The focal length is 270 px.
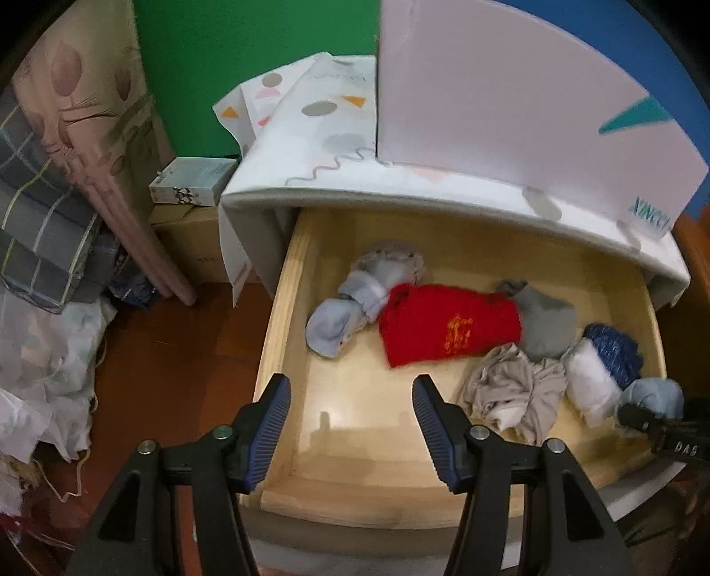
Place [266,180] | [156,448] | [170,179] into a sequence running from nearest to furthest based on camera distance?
[156,448] < [266,180] < [170,179]

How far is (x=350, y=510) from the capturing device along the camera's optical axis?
123 mm

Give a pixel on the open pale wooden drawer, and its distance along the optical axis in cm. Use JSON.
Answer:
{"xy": [284, 284], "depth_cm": 18.9}

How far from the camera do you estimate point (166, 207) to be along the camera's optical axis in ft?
1.52

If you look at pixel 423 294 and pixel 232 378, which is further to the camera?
pixel 232 378

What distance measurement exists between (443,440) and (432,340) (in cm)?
13.4

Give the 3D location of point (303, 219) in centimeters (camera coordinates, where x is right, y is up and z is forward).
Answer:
(-4.0, 7.2, 21.9)

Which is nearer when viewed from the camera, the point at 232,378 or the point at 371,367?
the point at 371,367

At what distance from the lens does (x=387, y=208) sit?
144 mm

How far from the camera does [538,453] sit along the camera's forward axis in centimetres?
6.2

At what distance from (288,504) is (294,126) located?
0.855ft

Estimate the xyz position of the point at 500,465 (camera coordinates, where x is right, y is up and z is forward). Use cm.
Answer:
(4.1, -4.4, 5.7)

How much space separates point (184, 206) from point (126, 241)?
146 millimetres

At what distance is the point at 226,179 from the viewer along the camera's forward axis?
19.16 inches

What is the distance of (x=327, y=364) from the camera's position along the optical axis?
0.23 m

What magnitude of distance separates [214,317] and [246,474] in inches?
24.26

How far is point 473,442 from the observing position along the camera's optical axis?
0.07 metres

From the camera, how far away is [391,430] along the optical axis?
0.21 meters
